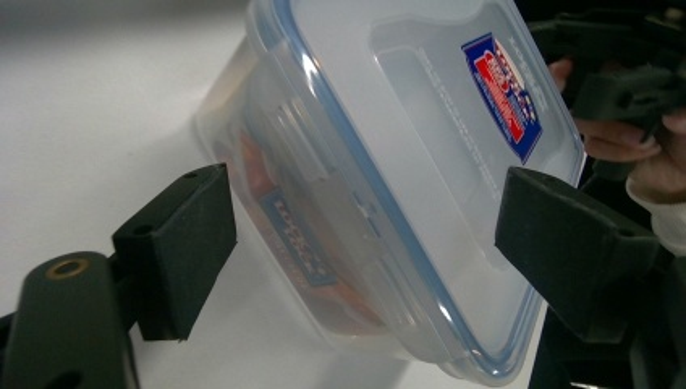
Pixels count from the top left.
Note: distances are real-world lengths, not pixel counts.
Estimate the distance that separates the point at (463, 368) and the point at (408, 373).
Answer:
Approx. 8.1 cm.
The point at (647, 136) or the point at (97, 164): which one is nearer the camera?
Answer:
The point at (97, 164).
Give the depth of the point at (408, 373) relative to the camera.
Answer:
Approx. 16.0 cm.
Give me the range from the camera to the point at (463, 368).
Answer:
Approx. 8.8 cm.
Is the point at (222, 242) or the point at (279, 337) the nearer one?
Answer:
The point at (222, 242).
